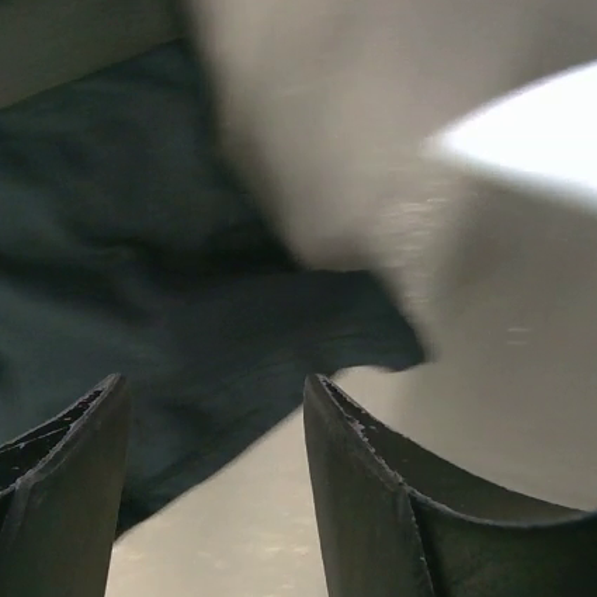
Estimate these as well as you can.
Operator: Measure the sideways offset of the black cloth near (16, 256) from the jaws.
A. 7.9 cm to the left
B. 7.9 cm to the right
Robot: A
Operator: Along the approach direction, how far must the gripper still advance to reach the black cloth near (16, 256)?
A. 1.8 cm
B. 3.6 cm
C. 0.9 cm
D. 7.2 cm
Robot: D
